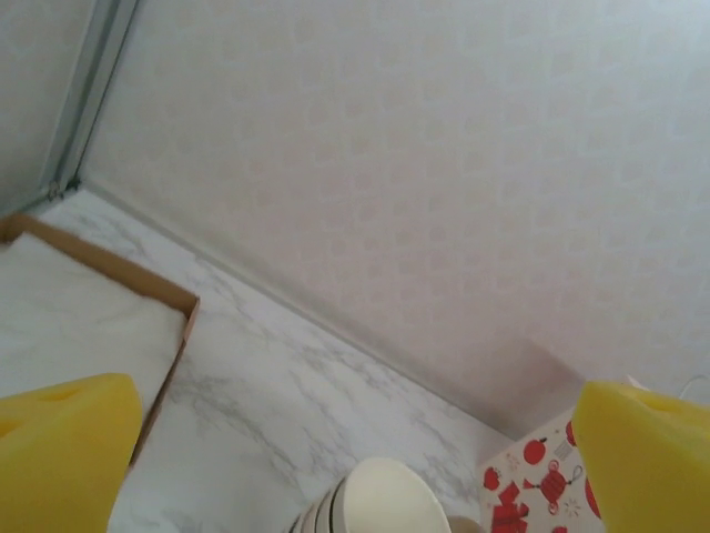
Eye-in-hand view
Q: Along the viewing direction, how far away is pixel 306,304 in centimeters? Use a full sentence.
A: In camera coordinates, pixel 306,304 has a depth of 68.6 cm.
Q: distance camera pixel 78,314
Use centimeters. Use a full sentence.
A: The estimated depth of pixel 78,314 from the camera is 43.0 cm.
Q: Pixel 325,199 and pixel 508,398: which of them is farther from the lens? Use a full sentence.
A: In terms of distance to the camera, between pixel 325,199 and pixel 508,398 the larger belongs to pixel 508,398.
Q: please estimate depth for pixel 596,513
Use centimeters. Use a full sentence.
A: Judging by eye, pixel 596,513 is 46.9 cm from the camera.
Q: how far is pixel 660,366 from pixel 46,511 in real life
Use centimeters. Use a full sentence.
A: Taking depth into account, pixel 46,511 and pixel 660,366 are 83.0 cm apart.
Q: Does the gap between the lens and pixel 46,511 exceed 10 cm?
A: No
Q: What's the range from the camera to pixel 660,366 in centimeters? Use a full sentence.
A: In this image, the depth of pixel 660,366 is roughly 68.7 cm.
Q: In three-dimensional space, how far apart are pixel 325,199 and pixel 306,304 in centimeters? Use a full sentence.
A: The distance separating pixel 325,199 and pixel 306,304 is roughly 18.0 cm.
